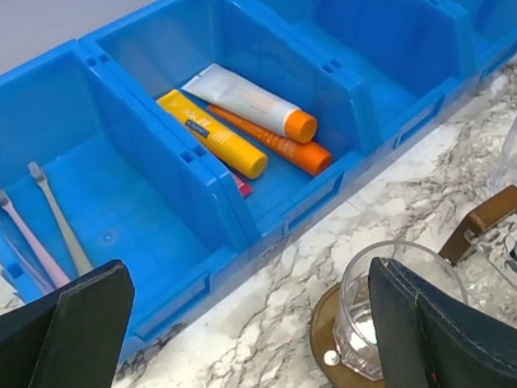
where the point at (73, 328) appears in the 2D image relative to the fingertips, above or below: below
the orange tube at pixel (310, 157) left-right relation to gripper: right
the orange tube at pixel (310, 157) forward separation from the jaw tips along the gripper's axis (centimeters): 26.8
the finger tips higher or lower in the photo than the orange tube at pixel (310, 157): lower
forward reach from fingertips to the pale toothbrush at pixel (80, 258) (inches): 6.6
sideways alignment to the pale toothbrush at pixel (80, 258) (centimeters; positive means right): -16.1
